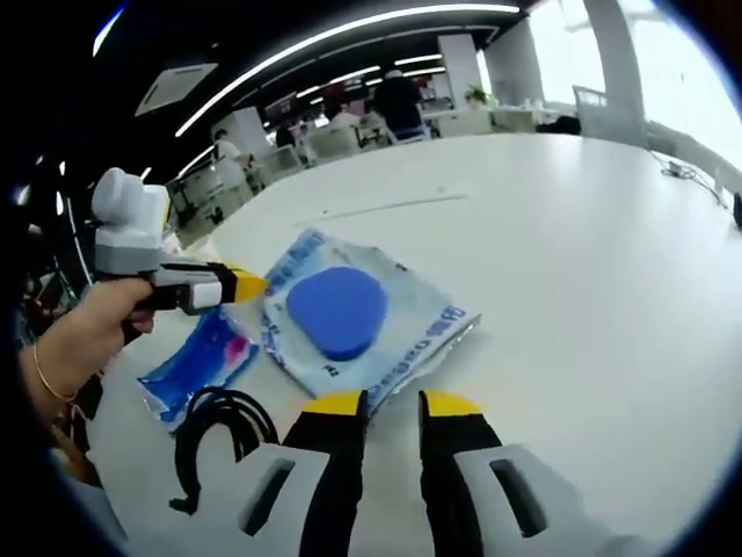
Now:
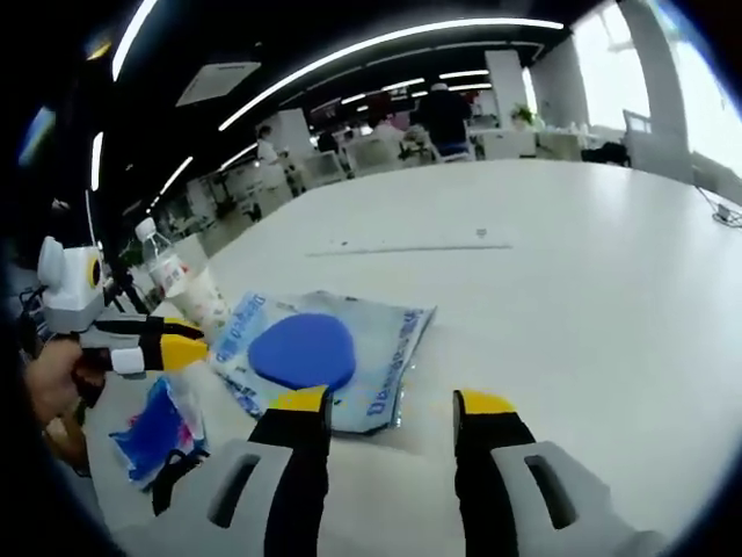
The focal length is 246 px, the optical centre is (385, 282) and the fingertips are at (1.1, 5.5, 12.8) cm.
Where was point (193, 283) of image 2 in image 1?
[200, 251]
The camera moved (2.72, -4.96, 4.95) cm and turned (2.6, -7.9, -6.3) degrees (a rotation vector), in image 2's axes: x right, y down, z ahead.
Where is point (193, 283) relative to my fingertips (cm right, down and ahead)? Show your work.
Match in image 1: (200, 251)
Lens distortion: too large to triangulate
Estimated depth ~ 19.9 cm
Right of the camera ~ -20.2 cm
Down from the camera ~ 0.1 cm
From the fingertips = (right, down, depth) - fingertips = (-20.2, 0.1, 19.9) - (1.1, 5.5, 12.8) = (-21.3, -5.4, 7.1) cm
Would the fingertips close on that exact spot? no
